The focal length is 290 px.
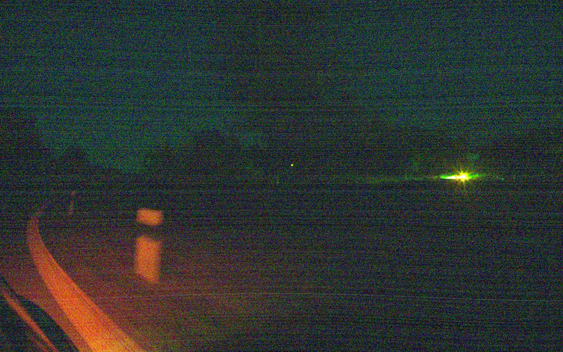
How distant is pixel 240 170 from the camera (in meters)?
13.3

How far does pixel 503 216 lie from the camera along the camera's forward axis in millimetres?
14313

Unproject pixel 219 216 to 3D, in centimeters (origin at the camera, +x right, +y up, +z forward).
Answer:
(-251, -173, 1264)

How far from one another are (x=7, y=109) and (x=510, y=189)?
2483 inches

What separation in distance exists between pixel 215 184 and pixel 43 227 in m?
6.01

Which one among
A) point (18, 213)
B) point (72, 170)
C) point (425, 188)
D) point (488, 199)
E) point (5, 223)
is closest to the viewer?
point (5, 223)

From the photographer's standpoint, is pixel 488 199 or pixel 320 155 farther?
pixel 488 199

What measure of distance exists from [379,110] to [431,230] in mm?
4829

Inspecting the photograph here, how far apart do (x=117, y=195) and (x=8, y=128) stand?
23992 millimetres

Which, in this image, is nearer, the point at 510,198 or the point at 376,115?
the point at 376,115

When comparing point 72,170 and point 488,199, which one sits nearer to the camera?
point 488,199

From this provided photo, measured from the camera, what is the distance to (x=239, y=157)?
1399 cm

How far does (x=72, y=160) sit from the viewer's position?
5388 centimetres

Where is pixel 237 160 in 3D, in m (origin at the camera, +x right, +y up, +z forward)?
(-1.89, 0.70, 14.13)

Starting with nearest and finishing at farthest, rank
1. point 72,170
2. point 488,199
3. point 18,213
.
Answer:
point 18,213, point 488,199, point 72,170

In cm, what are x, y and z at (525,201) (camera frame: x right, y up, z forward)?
(1870, -193, 2203)

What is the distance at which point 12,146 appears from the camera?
40435 mm

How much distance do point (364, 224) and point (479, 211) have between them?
8.69 m

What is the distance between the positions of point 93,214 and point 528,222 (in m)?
19.0

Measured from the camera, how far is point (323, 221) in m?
14.2

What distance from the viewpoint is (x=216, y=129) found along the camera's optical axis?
180ft

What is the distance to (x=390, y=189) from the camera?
150 ft

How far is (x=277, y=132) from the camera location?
1248 centimetres
